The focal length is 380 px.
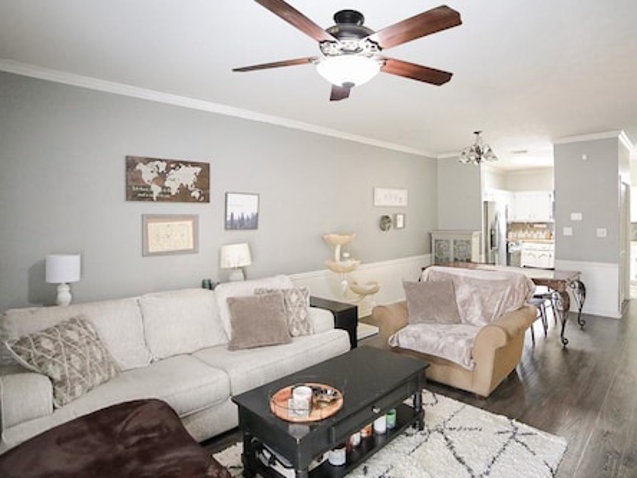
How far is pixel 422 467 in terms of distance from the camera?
2220 mm

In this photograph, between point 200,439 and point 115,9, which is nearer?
point 115,9

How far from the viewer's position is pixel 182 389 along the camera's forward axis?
98.3 inches

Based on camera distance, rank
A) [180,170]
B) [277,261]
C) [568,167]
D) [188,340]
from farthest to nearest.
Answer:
[568,167]
[277,261]
[180,170]
[188,340]

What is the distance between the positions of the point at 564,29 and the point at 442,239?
4.93m

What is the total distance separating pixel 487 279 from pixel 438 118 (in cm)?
201

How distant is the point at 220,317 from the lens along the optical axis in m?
3.37

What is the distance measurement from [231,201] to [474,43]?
2739mm

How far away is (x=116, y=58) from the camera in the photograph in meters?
2.80

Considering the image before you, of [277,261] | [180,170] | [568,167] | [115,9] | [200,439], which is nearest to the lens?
[115,9]

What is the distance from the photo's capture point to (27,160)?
2.98 meters

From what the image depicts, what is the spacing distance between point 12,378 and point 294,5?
262 centimetres

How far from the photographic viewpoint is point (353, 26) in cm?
162

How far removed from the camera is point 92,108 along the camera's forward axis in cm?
326

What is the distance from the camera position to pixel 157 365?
286 cm

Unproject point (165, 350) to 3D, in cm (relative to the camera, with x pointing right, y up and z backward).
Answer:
(-117, -86, -303)

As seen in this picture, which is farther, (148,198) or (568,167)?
(568,167)

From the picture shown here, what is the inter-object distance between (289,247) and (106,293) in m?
1.98

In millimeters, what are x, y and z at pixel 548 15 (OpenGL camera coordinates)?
(1339, 1299, -2064)

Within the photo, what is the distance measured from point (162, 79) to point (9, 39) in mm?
978

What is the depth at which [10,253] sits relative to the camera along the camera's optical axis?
2.95 meters

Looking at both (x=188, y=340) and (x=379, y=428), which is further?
(x=188, y=340)

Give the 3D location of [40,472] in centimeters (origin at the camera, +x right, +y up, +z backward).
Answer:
(-111, -94, -162)
